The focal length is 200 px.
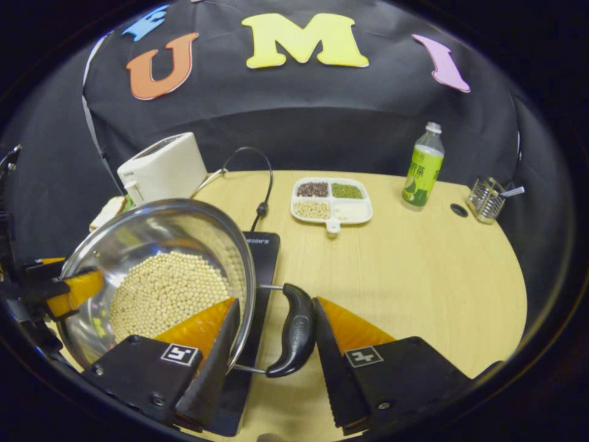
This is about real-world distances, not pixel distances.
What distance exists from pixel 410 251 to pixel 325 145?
1.430 ft

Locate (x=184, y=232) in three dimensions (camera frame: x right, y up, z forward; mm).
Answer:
(-138, -16, 220)

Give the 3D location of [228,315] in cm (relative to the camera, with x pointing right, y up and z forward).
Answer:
(-4.2, -7.0, 11.0)

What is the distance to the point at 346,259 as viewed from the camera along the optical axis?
0.302 meters

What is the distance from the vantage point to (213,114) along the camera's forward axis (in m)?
0.496

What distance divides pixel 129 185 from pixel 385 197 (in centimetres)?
55.4

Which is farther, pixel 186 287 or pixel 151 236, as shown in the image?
pixel 151 236

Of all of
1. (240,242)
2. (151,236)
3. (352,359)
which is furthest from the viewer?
(151,236)

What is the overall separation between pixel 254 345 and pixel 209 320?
9.5cm

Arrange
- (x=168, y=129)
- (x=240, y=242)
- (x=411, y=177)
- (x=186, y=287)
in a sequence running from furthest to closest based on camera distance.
(x=168, y=129), (x=411, y=177), (x=186, y=287), (x=240, y=242)

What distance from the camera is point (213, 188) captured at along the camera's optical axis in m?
0.482

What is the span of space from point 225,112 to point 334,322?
0.639m

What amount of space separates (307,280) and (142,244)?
249 mm

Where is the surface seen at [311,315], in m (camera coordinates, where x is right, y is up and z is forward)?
(0.013, -0.072, 0.119)

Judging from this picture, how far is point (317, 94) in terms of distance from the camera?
1.494 ft

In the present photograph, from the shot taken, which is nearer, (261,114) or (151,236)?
(151,236)

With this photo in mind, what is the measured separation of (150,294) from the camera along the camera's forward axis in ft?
0.587

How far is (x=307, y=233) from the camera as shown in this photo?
349 mm

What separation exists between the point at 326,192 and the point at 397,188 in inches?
8.02

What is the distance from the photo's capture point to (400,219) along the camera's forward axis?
0.366 m

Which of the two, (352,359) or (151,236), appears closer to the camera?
(352,359)

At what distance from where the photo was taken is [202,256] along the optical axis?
0.727 ft

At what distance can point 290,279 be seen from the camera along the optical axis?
0.279m
